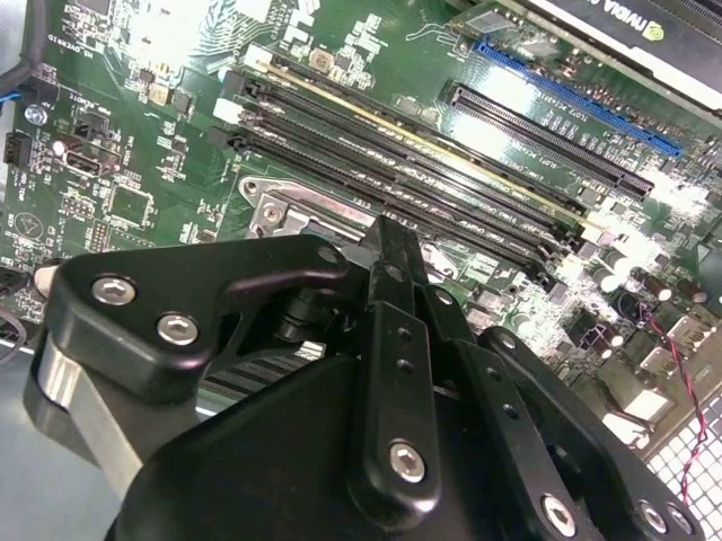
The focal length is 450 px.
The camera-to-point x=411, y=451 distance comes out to 65 mm.
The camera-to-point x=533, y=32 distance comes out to 109 mm.
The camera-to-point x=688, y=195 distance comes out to 189 mm.
